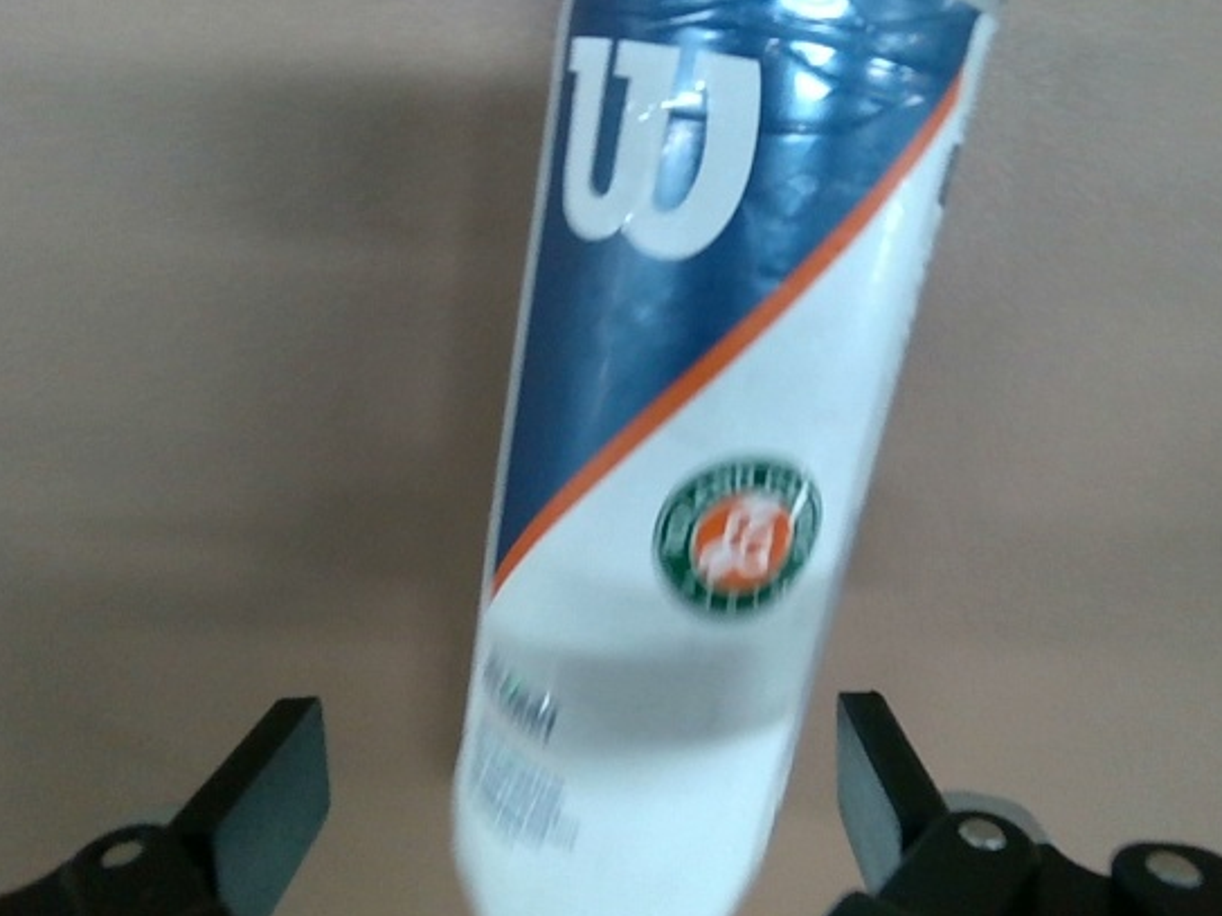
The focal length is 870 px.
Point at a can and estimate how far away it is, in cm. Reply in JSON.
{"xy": [714, 415], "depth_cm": 13.9}
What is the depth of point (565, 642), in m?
0.156
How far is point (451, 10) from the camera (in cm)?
19.0
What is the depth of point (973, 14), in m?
0.131
